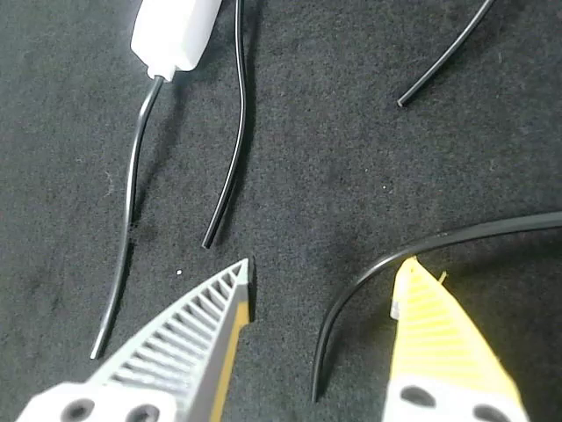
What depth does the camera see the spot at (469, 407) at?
2.8 inches
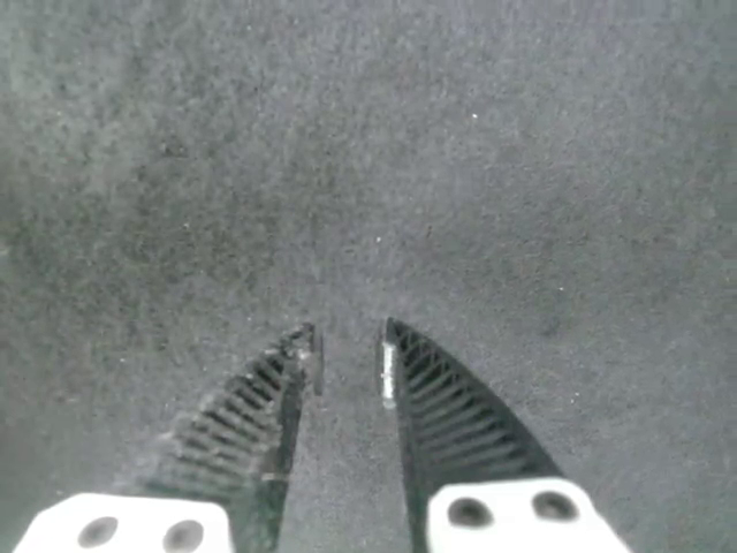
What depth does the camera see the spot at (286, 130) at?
5.5 inches
